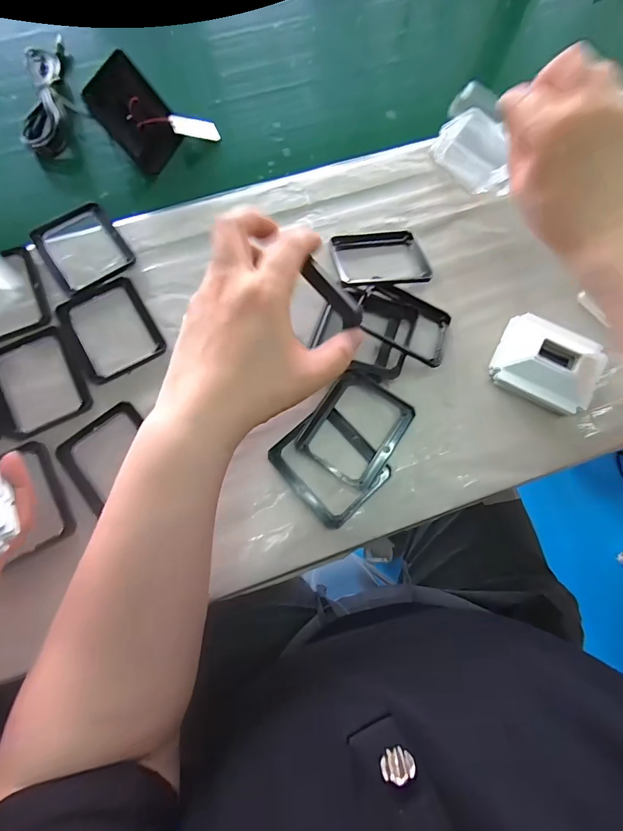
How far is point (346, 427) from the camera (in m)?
0.32
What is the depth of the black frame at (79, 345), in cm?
34.4
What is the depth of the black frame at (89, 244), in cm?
36.3
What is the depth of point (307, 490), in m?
0.32
